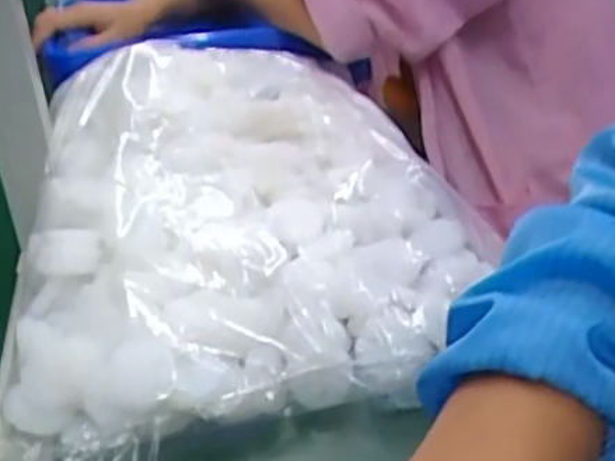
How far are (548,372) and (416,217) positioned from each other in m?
0.285

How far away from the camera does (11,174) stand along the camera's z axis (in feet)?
1.966

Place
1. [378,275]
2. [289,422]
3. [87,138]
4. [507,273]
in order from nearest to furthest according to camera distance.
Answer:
[507,273]
[289,422]
[378,275]
[87,138]

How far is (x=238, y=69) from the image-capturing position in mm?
640

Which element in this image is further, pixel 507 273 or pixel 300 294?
pixel 300 294

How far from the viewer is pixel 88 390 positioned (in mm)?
436

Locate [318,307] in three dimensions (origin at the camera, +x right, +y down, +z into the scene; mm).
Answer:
(6, 44, 457)

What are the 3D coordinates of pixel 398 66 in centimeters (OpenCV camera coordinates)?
(12.3, -22.2, 108.1)

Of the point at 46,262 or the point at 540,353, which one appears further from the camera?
the point at 46,262

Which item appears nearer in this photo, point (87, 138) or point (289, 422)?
point (289, 422)

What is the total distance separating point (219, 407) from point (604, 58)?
0.726 metres

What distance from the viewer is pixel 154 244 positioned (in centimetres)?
48.4

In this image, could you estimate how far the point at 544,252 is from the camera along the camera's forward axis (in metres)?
0.341

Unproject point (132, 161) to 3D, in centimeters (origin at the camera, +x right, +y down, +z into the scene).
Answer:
(-11.6, -4.6, 53.1)

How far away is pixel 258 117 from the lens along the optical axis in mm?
607

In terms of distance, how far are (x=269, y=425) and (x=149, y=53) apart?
1.122 feet

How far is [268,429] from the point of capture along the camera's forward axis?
1.467ft

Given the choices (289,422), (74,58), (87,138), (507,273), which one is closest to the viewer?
(507,273)

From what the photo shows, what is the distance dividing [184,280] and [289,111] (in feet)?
0.633

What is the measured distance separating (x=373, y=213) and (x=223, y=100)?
16.8 cm

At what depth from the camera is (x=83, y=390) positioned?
17.18 inches

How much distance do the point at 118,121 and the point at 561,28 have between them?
1.896 ft

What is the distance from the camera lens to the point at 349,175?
548 mm
